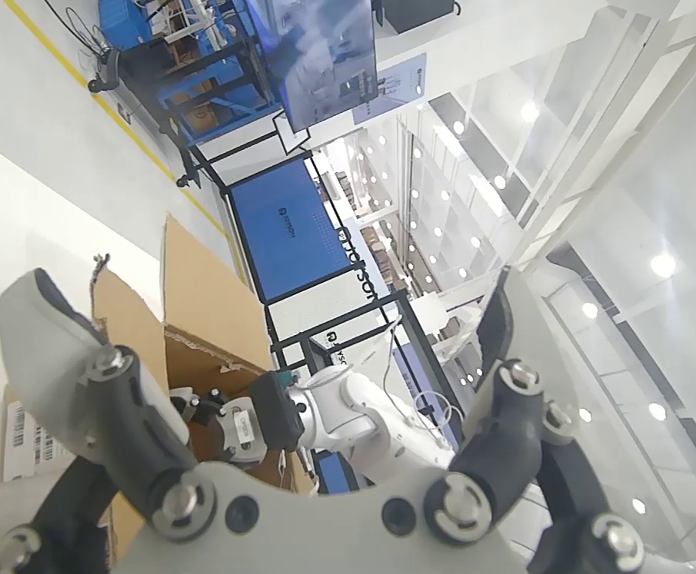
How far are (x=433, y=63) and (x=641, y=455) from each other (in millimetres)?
9734

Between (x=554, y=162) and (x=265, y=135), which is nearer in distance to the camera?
(x=265, y=135)

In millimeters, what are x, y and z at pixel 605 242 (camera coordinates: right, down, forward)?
(5723, -988, 8309)

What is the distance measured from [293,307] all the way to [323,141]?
1869 mm

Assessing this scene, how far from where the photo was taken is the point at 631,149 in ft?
21.414

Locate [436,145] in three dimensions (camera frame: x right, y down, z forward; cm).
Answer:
(185.4, -295.1, 758.2)

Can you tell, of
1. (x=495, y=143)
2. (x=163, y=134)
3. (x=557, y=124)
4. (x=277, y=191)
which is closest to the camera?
(x=163, y=134)

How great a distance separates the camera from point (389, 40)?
3459 millimetres

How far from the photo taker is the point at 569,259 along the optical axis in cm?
909.5

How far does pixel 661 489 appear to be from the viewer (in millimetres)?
8390

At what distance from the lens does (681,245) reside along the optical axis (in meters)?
6.994

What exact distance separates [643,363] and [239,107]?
9.920 m

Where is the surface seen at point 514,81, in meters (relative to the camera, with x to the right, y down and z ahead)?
(3.092, -3.791, 6.610)

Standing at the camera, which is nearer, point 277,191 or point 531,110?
point 277,191

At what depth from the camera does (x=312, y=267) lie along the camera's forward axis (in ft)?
12.091

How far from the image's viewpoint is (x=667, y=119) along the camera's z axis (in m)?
5.937

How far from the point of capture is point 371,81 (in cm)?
294.8

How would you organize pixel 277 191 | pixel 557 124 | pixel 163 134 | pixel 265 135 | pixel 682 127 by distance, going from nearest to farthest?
1. pixel 163 134
2. pixel 265 135
3. pixel 277 191
4. pixel 682 127
5. pixel 557 124

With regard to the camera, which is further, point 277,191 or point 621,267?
point 621,267

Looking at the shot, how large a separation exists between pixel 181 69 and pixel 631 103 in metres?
6.280

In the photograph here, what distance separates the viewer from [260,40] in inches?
88.72

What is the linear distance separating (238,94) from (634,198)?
7807mm

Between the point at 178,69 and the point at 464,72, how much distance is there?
10.170 ft
